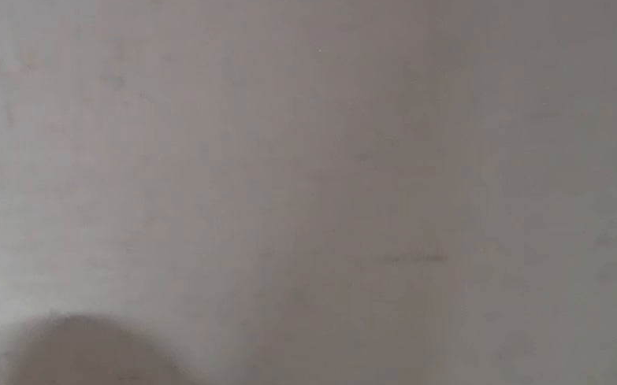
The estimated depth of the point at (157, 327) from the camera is 2.9 in.
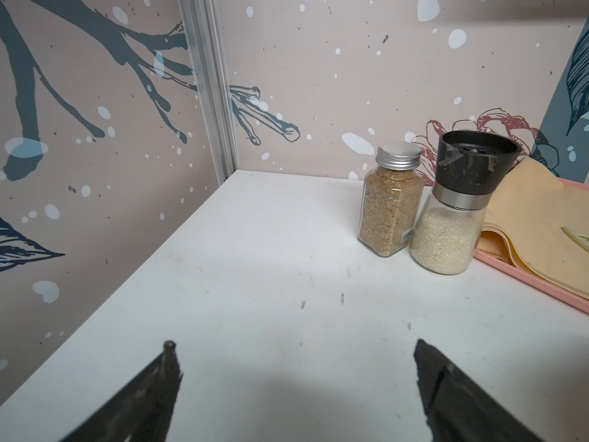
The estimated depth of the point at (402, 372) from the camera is 7.7 in.
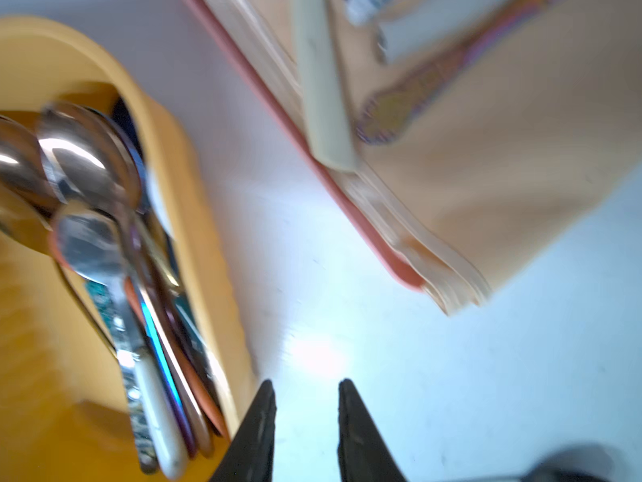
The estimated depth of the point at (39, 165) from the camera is 5.0 in.
